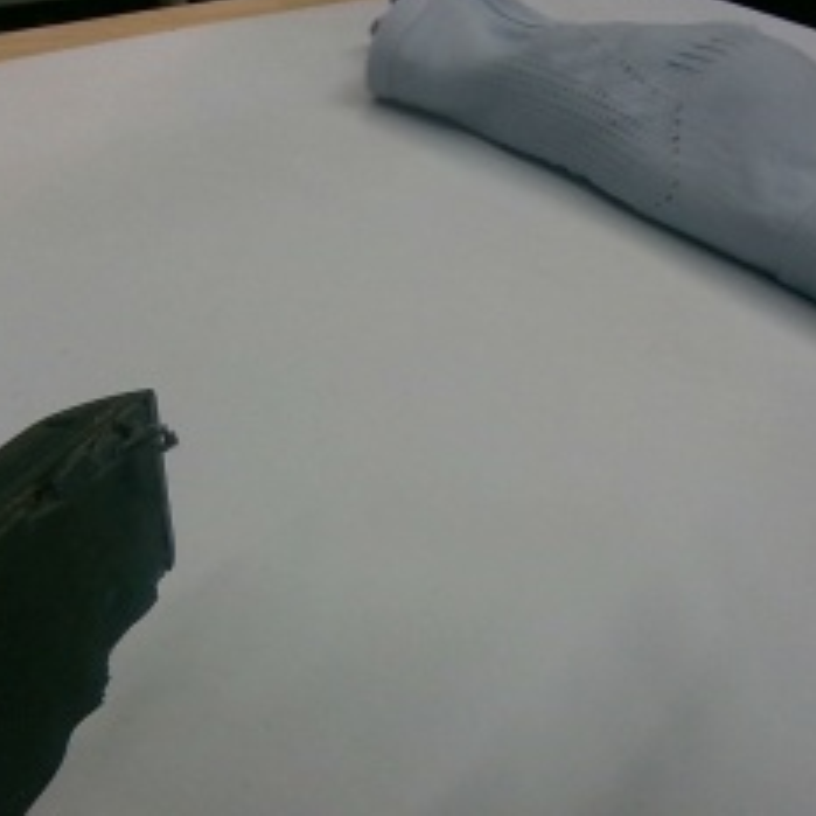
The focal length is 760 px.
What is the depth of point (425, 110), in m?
0.37
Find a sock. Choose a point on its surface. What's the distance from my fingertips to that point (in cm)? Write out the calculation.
Where the fingertips would meet: at (534, 446), depth ≈ 11.4 cm
Sock: at (695, 117), depth ≈ 29.9 cm
Forward = object depth - fingertip depth = 29.9 - 11.4 = 18.5 cm
Right of the fingertips ≈ 7.9 cm
Down from the fingertips ≈ -11.8 cm
Total distance = √(forward² + right² + down²) = √(18.5² + 7.9² + (-11.8)²) = 23.3 cm
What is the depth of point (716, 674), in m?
0.17
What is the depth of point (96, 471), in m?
0.08
